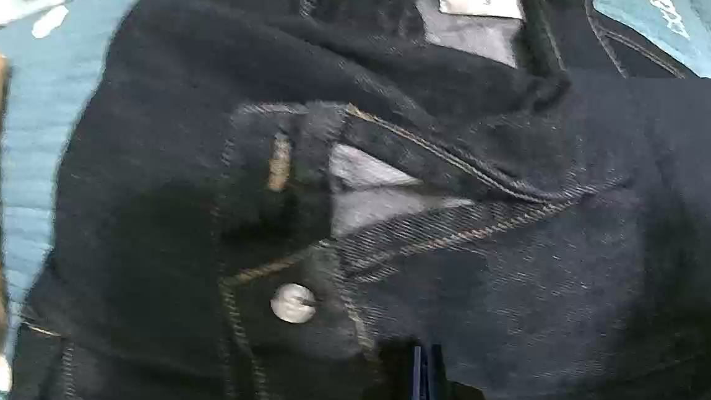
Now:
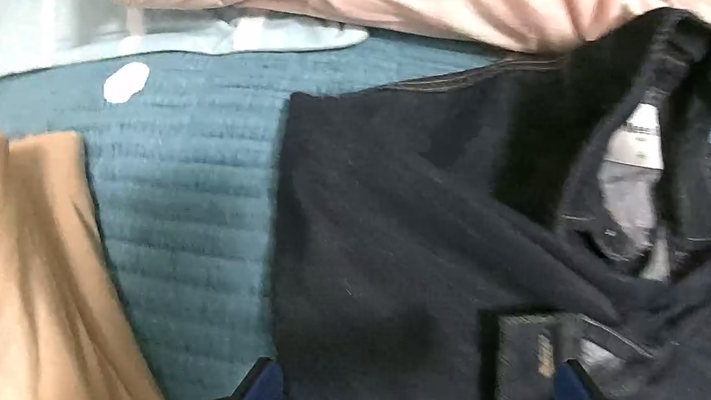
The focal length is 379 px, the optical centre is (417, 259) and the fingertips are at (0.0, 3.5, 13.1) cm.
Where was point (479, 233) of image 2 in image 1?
[234, 39]
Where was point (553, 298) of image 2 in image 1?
[309, 90]
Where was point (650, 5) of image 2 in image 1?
out of view
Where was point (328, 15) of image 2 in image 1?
out of view
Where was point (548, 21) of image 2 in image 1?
out of view
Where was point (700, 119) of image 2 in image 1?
out of view
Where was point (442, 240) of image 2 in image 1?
[204, 61]
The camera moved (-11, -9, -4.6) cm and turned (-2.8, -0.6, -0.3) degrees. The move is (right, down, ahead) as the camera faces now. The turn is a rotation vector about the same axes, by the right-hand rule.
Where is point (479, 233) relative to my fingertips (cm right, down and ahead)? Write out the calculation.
Match in image 1: (234, 39)
Lens distortion: too large to triangulate
Estimated depth: about 17.4 cm
Right of the camera = (x - centre x) * depth / focal length = (479 - 417) * 17.4 / 379 = 2.8 cm
Down from the camera = (y - centre y) * depth / focal length = (233 - 259) * 17.4 / 379 = -1.2 cm
From the fingertips = (right, down, depth) - fingertips = (2.8, -1.2, 17.4) - (0.0, 3.5, 13.1) = (2.8, -4.7, 4.3) cm
Between the fingers? no
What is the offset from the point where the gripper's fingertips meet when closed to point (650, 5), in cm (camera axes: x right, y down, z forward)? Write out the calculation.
Match in image 1: out of view, so can't triangulate
Estimated depth: about 15.9 cm
Right of the camera: about 14.2 cm
Down from the camera: about -15.5 cm
From the fingertips = (right, down, depth) - fingertips = (14.2, -15.5, 15.9) - (0.0, 3.5, 13.1) = (14.2, -19.0, 2.8) cm
Between the fingers? no
